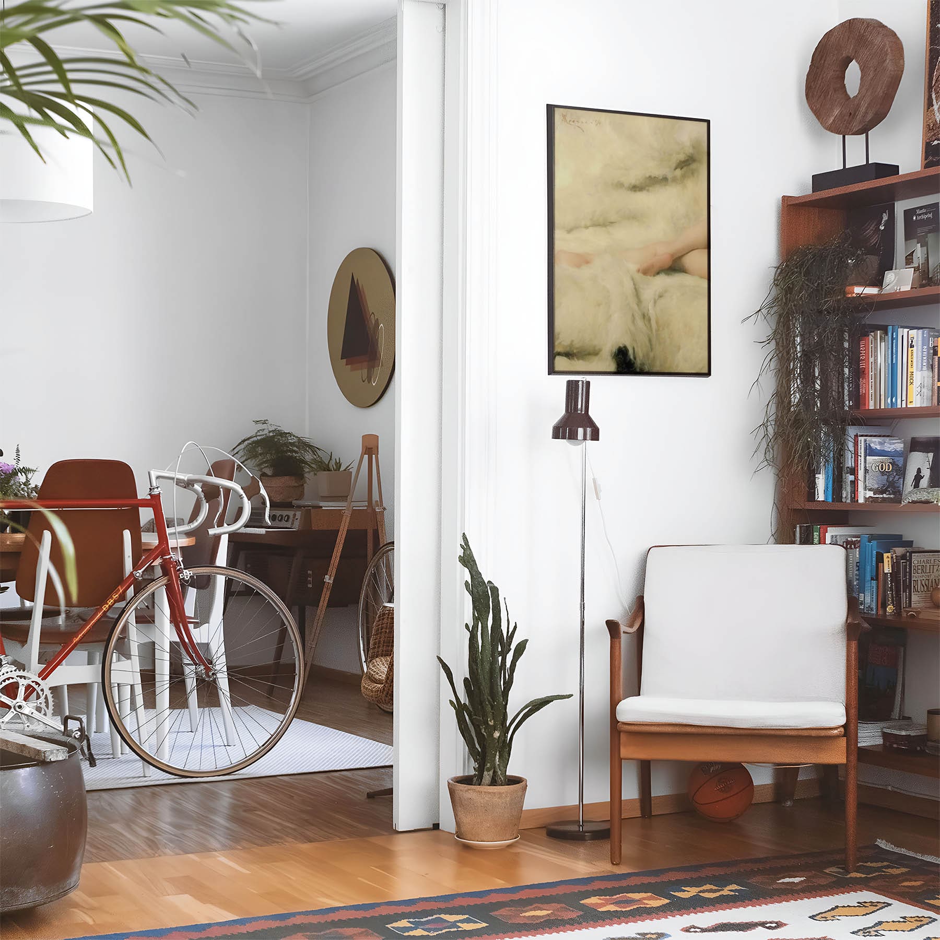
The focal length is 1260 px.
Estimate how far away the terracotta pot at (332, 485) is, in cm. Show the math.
Edge pixels: (315, 476), (352, 476)
Actual span ≈ 18.3 cm
Span in pixels = 352 - 315 = 37 px
Distance from the camera = focal length · actual span / span in pixels = 1260 · 18.3 / 37 = 623.2 cm
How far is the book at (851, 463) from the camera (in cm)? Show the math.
Edge pixels: (866, 425), (857, 501)
Actual span ≈ 23.6 cm
Span in pixels = √((866 - 857)² + (501 - 425)²) = 77 px
Distance from the camera = focal length · actual span / span in pixels = 1260 · 23.6 / 77 = 386.2 cm
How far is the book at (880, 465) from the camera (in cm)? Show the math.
Edge pixels: (884, 436), (881, 502)
Actual span ≈ 20.1 cm
Span in pixels = √((884 - 881)² + (502 - 436)²) = 66 px
Distance from the camera = focal length · actual span / span in pixels = 1260 · 20.1 / 66 = 383.7 cm
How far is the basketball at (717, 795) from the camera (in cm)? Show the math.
Edge pixels: (687, 792), (753, 792)
Actual span ≈ 19.0 cm
Span in pixels = 753 - 687 = 66 px
Distance from the camera = focal length · actual span / span in pixels = 1260 · 19.0 / 66 = 362.7 cm
